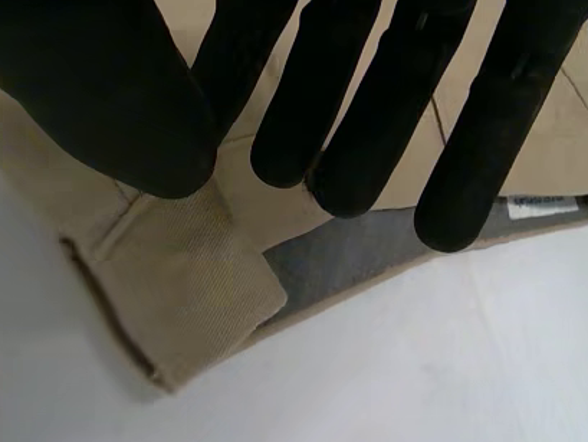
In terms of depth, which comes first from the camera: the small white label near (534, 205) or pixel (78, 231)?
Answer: pixel (78, 231)
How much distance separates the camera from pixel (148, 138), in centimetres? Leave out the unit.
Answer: 8.2
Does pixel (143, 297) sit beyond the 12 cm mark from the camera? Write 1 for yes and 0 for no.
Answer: 1
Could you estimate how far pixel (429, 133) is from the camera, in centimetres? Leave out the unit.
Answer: 27.9
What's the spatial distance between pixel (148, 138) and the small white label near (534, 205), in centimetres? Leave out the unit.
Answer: 28.1
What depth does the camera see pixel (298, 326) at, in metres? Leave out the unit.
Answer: 0.211
